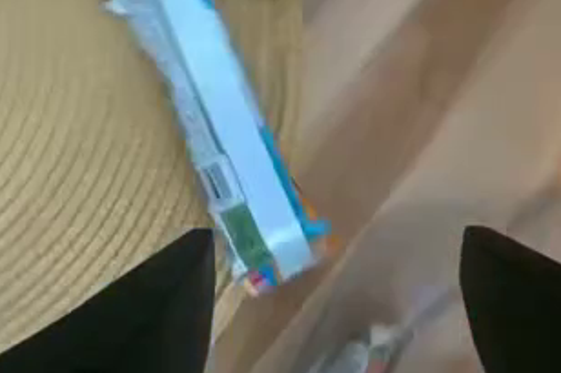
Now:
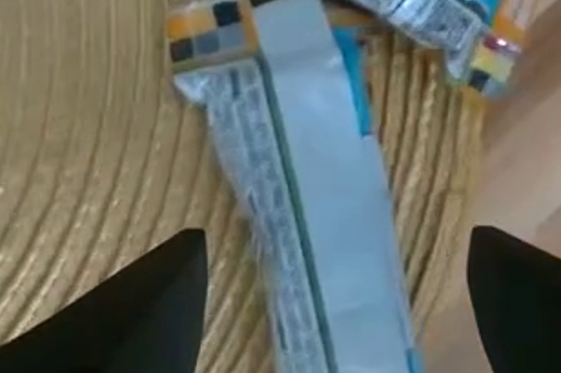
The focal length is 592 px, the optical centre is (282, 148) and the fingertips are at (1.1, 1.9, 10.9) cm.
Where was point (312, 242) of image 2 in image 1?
[188, 67]
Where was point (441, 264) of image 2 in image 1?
[293, 98]
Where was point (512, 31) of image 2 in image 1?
out of view
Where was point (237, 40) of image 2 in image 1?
out of view
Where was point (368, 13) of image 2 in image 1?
out of view
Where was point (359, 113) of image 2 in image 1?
out of view
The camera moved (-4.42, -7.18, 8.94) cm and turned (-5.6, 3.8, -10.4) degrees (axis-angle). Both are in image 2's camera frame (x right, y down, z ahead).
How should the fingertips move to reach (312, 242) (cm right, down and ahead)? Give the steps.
Match in image 1: (188, 67)
Lens distortion: small
With the camera's turn undone = (188, 67) rotated by (5.6, -3.8, 10.4) degrees = (167, -14)
Shift in y = -14 - 242 = -256 px
Pixels from centre = -14 - 148 = -162 px
Depth = (focal length * move down - pixels from centre * move ahead) / shift = (592 * (-7.18) - (-162) * 8.94) / (-256) = (-4250.56 - (-1448.28)) / (-256) = -2802.28 / (-256) = 10.9 cm
Right of the camera = (x - centre x) * depth / focal length = (312 - 282) * 10.9 / 592 = 0.6 cm
Down from the camera = (y - centre y) * depth / focal length = (242 - 148) * 10.9 / 592 = 1.7 cm
From the fingertips = (right, down, depth) - fingertips = (0.6, 1.7, 10.9) - (1.1, 1.9, 10.9) = (-0.5, -0.2, 0.0) cm
Between the fingers? yes
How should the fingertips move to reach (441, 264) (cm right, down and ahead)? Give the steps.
Match in image 1: (293, 98)
Lens distortion: small
With the camera's turn undone = (293, 98) rotated by (5.6, -3.8, 10.4) degrees = (268, 39)
Shift in y = 39 - 264 = -225 px
Pixels from centre = 39 - 148 = -109 px
Depth = (focal length * move down - pixels from centre * move ahead) / shift = (592 * (-7.18) - (-109) * 8.94) / (-225) = (-4250.56 - (-974.46)) / (-225) = -3276.1 / (-225) = 14.6 cm
Right of the camera = (x - centre x) * depth / focal length = (441 - 282) * 14.6 / 592 = 3.9 cm
Down from the camera = (y - centre y) * depth / focal length = (264 - 148) * 14.6 / 592 = 2.9 cm
From the fingertips = (right, down, depth) - fingertips = (3.9, 2.9, 14.6) - (1.1, 1.9, 10.9) = (2.8, 1.0, 3.7) cm
Between the fingers? no
